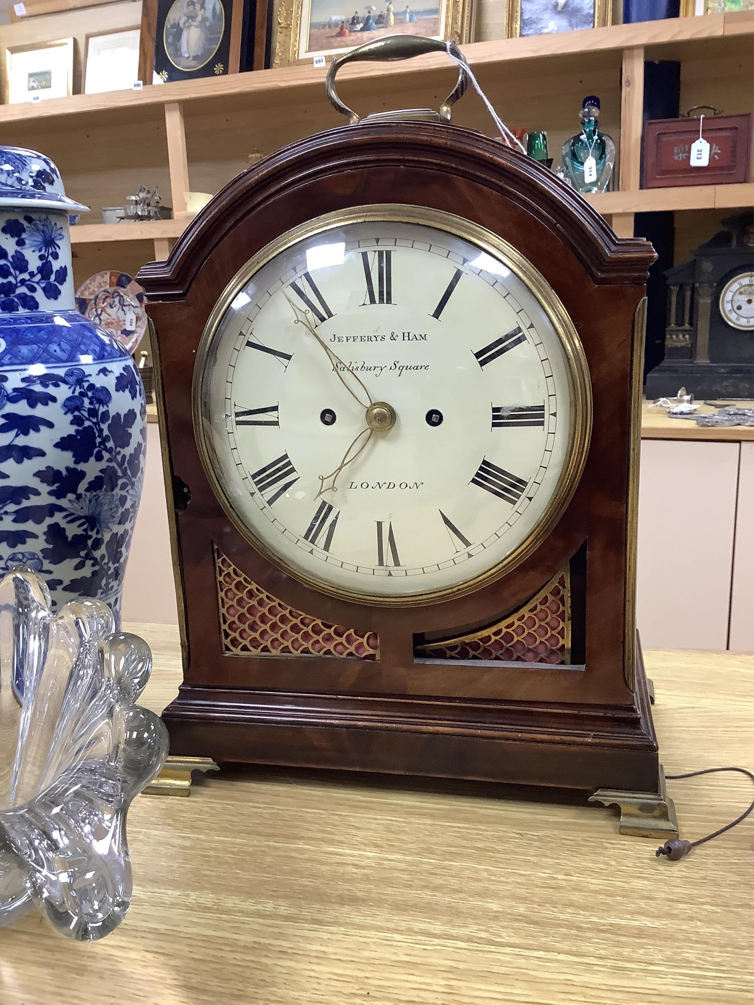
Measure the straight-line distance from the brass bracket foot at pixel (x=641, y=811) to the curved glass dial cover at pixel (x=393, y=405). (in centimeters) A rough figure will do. Somewhere around 25 cm.
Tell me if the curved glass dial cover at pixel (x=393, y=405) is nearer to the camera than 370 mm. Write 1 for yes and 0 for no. 0
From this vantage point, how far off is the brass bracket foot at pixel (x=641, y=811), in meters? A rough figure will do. Estimated at 0.62 m.
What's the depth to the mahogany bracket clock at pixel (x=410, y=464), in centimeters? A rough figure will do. It's about 64 cm away.
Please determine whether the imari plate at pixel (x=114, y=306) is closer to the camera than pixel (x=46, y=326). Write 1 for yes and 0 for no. 0
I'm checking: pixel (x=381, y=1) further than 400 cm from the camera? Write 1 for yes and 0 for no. 0
